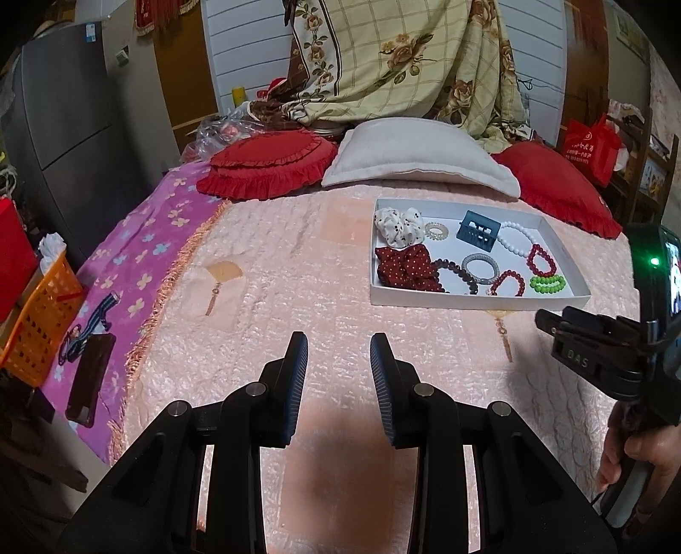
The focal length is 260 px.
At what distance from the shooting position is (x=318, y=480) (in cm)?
17.9

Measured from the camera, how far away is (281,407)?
7.3 cm

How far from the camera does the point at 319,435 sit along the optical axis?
0.211 meters

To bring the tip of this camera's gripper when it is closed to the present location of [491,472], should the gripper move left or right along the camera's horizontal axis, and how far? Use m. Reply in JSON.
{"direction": "right", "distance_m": 0.043}

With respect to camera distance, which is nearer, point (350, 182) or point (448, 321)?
point (448, 321)

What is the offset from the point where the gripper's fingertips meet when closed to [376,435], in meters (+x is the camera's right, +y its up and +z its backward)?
(0.036, -0.107, -0.076)

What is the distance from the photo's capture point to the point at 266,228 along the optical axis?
449 mm

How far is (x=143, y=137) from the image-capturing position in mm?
1121

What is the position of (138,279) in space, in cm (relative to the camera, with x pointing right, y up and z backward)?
(-37.4, -0.1, -39.0)

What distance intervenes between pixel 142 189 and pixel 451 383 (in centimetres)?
179.7

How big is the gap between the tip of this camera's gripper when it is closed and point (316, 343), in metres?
0.158

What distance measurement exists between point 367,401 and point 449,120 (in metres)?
1.094

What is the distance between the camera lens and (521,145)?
54.3cm

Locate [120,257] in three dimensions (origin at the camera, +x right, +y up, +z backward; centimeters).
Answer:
(-49.9, 4.9, -45.0)

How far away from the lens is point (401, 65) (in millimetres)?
730

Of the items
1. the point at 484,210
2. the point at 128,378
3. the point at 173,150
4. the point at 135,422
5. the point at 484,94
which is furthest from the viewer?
the point at 173,150

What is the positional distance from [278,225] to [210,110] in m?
1.107

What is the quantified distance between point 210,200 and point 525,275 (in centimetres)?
66.7

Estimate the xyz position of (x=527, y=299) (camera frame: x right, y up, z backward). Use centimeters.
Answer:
(23.5, -2.5, -26.1)

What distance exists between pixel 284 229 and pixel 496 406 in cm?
41.9

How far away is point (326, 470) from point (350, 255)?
0.281m

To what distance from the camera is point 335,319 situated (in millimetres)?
303

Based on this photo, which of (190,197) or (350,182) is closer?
(350,182)

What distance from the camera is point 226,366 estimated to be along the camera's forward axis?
26.5cm

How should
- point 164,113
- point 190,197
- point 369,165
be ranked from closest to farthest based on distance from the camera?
point 369,165 < point 190,197 < point 164,113

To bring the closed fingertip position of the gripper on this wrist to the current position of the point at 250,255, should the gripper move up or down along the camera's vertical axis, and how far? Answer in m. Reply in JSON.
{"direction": "up", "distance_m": 0.071}

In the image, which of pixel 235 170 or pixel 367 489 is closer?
pixel 367 489
